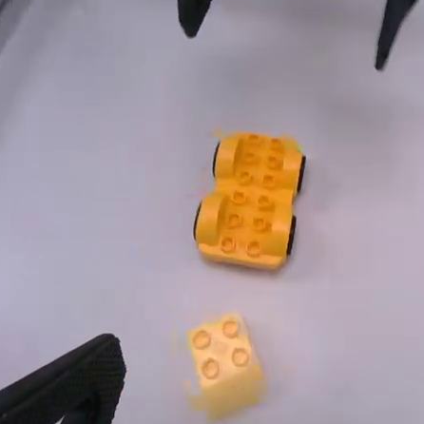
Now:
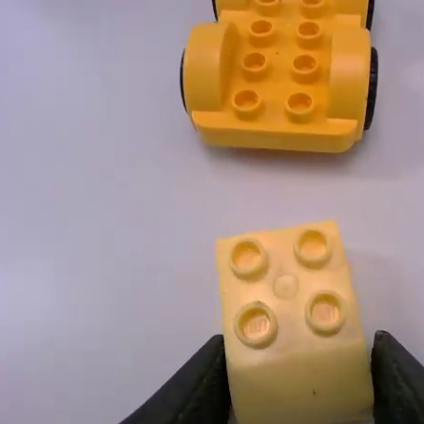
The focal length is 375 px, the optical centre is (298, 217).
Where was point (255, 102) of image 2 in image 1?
[231, 244]
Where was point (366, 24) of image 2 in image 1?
[297, 193]
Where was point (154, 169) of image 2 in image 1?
[171, 264]
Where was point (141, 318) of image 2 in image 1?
[161, 349]
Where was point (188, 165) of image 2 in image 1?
[191, 263]
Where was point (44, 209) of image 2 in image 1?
[107, 282]
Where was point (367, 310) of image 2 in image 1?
[276, 353]
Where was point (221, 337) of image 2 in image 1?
on the gripper
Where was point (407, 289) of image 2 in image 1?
[298, 344]
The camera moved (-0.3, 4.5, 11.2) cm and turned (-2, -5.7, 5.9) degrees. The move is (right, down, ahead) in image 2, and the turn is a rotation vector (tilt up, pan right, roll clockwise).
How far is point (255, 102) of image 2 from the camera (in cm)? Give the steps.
Match in image 1: (231, 244)
Lens distortion: small
Corrected for the turn = (231, 244) rotated by (2, 5.7, -5.9) degrees = (271, 235)
Parallax in y = 235 − 102 = 133 px
Pixels from centre = 235 − 217 = 18 px
Depth = (focal length × move down − pixels from centre × move ahead) / parallax = (375 × 4.5 − 18 × 11.2) / 133 = (1687.5 − 201.6) / 133 = 1485.9 / 133 = 11.2 cm
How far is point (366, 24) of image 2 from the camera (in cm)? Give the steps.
Match in image 1: (297, 193)
Lens distortion: small
Corrected for the turn = (297, 193) rotated by (2, 5.7, -5.9) degrees = (331, 178)
Parallax in y = 178 − 24 = 154 px
Pixels from centre = 178 − 217 = -39 px
Depth = (focal length × move down − pixels from centre × move ahead) / parallax = (375 × 4.5 − (-39) × 11.2) / 154 = (1687.5 − (-436.8)) / 154 = 2124.3 / 154 = 13.8 cm
